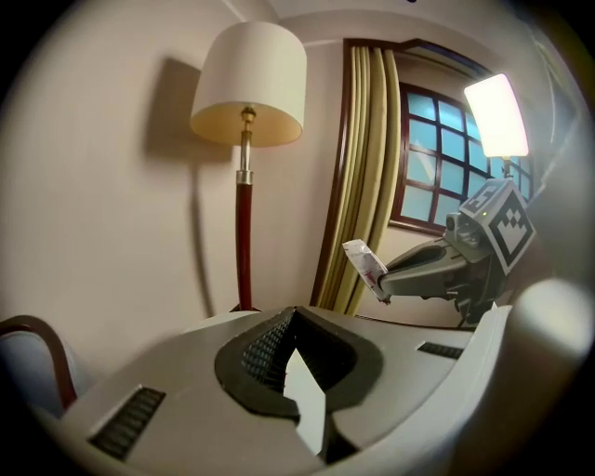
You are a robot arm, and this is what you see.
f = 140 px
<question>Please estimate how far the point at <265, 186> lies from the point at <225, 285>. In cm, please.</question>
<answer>73.0 cm</answer>
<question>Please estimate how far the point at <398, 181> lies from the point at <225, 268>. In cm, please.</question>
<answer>131.5 cm</answer>
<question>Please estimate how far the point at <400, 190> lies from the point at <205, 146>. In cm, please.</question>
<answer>118.0 cm</answer>
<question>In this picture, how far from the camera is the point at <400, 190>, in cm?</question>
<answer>80.3 cm</answer>
